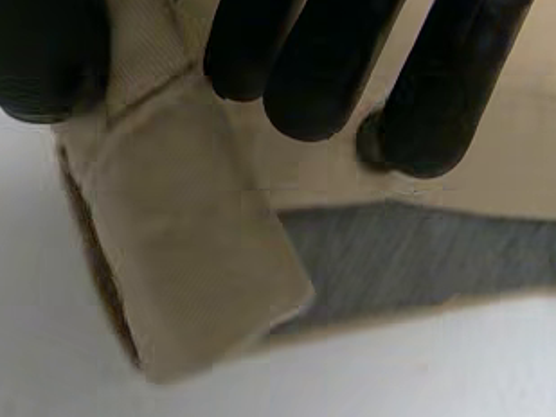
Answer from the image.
Has point x=394, y=297 got more than 13 cm of space between it and the camera? yes
In this picture, how far from the camera is point x=179, y=412? roughly 19.8 cm
In this picture, how far from the camera is point x=31, y=279? roughly 18.9 cm
depth from camera for point x=380, y=324 roughly 22.0 cm
So how far is point x=380, y=324 from point x=391, y=295? roughly 0.9 cm
camera to point x=416, y=378 distance pls roughly 22.4 cm
